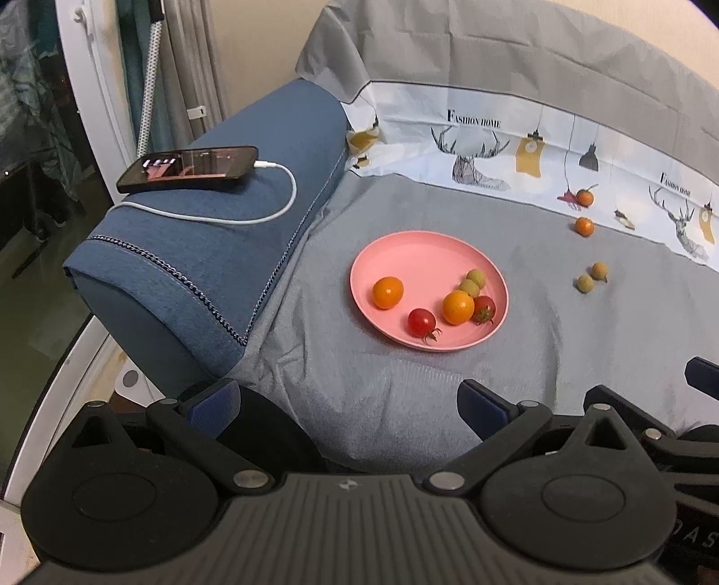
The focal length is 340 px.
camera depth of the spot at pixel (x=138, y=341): 11 inches.
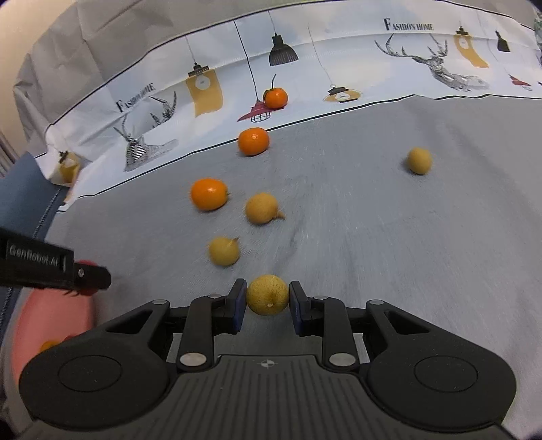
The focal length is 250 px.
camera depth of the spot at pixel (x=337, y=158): 10 inches.
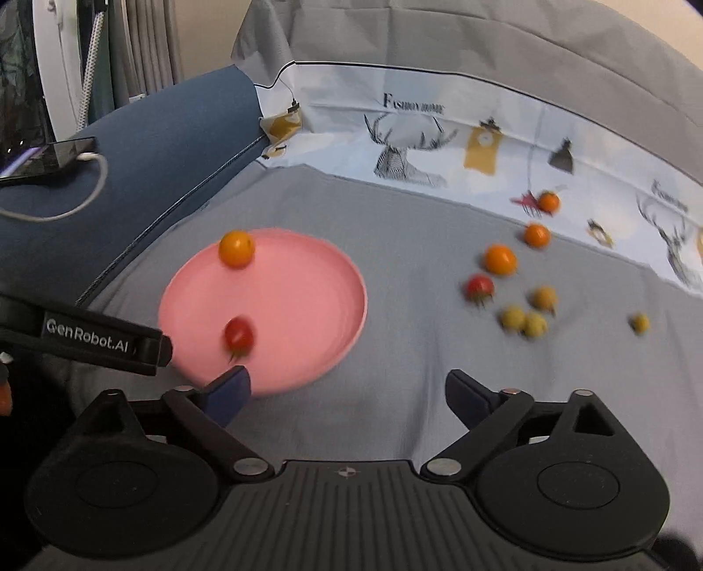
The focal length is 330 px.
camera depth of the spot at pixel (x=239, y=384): 5 inches.
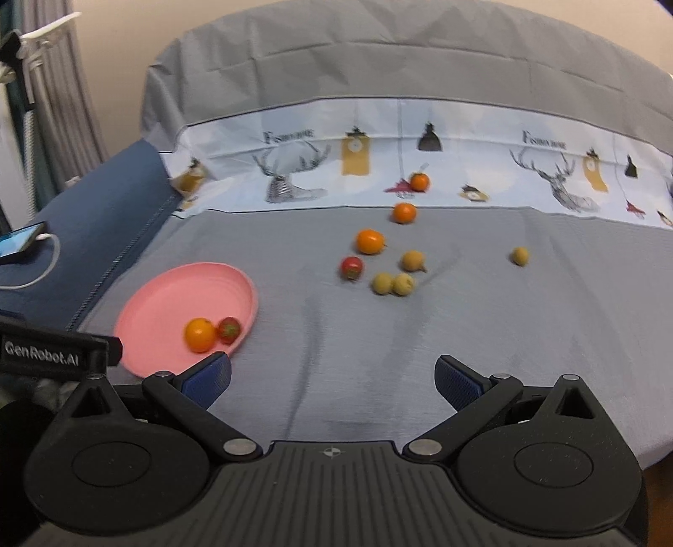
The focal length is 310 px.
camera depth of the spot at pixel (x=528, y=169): 24 inches.
